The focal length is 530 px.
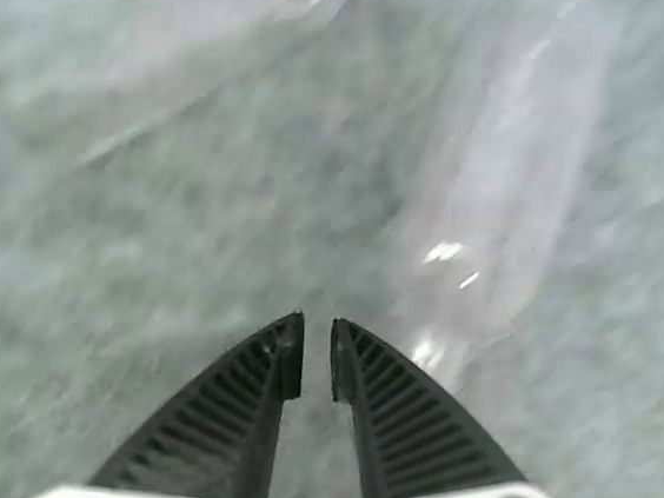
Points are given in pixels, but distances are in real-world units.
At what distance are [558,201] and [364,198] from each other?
7.0cm

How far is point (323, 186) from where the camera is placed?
0.494 ft

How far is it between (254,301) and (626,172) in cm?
14.0

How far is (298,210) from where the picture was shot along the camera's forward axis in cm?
14.8

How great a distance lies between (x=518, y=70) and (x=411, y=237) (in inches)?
2.81

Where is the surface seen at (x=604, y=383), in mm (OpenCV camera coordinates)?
(92, 45, 175)

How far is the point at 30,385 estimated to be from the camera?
125 mm

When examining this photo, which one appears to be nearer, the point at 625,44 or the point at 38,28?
the point at 38,28

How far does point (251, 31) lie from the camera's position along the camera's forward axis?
0.15 metres

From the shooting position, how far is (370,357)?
0.12 meters

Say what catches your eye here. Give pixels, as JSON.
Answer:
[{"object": "clear bottle", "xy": [504, 187]}]

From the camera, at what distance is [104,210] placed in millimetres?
133

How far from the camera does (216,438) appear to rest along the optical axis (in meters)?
0.09

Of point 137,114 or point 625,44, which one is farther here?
point 625,44

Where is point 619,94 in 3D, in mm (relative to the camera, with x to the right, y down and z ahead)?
(105, -56, 189)

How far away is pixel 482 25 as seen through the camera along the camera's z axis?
0.570 ft

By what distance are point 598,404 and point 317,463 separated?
0.10m
